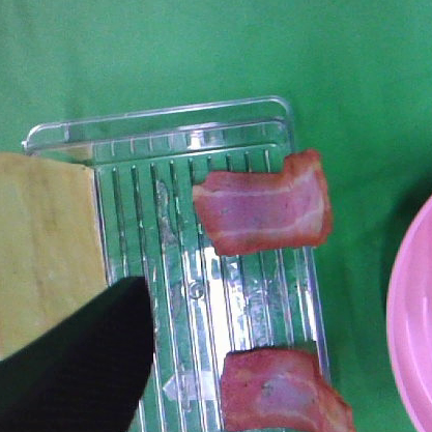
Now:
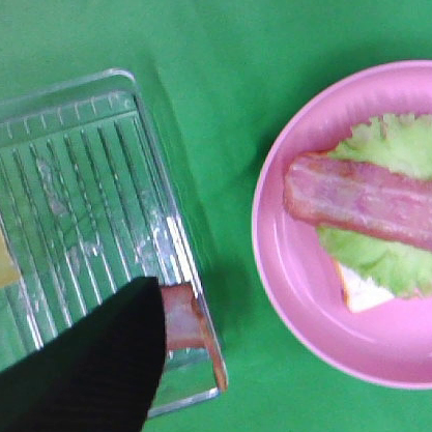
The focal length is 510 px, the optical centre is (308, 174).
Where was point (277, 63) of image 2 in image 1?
[427, 115]
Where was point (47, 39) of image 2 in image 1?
[189, 56]
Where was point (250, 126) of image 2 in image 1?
[388, 179]
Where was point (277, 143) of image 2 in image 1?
[430, 203]
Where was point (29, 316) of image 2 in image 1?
hidden
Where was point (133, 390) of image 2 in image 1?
on the gripper
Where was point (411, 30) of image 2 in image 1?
out of view
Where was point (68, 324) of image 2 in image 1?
[155, 373]
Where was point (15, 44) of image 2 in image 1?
[155, 55]
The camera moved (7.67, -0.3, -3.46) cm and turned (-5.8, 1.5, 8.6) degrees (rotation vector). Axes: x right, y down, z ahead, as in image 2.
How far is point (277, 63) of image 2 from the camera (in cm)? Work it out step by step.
In image 1: (427, 115)
Lens distortion: small
Corrected for the turn = (427, 115) rotated by (5.8, -1.5, -8.6) degrees = (401, 46)
Parallax in x = 401 − 277 = 124 px
Pixels from centre = 401 − 308 = 93 px
Depth = (focal length × move right − pixels from centre × move ahead) / parallax = (510 × 7.67 − 93 × (-3.46)) / 124 = (3911.7 − (-321.78)) / 124 = 4233.48 / 124 = 34.1 cm
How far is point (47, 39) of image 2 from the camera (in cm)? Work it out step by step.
In image 1: (189, 56)
Lens distortion: small
Corrected for the turn = (189, 56) rotated by (5.8, -1.5, -8.6) degrees = (151, 20)
Parallax in x = 151 − 47 = 104 px
Pixels from centre = 151 − 308 = -157 px
Depth = (focal length × move right − pixels from centre × move ahead) / parallax = (510 × 7.67 − (-157) × (-3.46)) / 104 = (3911.7 − 543.22) / 104 = 3368.48 / 104 = 32.4 cm
